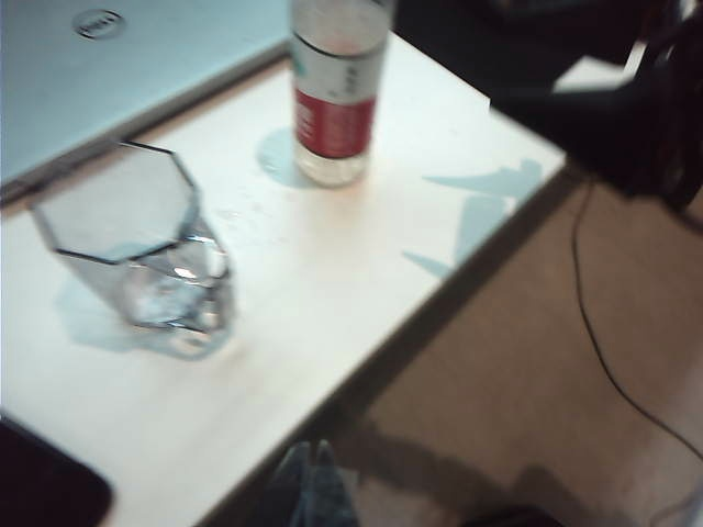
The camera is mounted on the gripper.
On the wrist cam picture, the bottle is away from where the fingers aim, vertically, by 54 mm up.
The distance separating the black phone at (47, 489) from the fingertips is 254 mm.
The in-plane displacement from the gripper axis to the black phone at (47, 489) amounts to 162 mm left and 160 mm down.
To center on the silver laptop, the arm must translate left.
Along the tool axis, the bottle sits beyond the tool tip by 268 mm.
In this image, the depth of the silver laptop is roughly 418 mm.
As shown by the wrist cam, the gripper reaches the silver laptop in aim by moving up.
